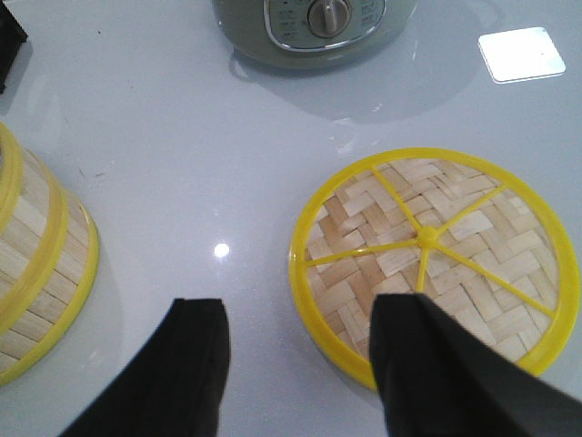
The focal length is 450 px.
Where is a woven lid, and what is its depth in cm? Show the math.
Pixel: (435, 222)
Opposite edges: (290, 275), (573, 253)
Size in the image = √((573 − 290)² + (275 − 253)²) = 284 px
Real size ≈ 21.7 cm
Distance = focal length × real size ÷ size in the image = 450 × 21.7 ÷ 284 = 34.4 cm
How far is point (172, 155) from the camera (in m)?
0.489
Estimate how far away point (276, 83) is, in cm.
52.7
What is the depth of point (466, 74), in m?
0.490
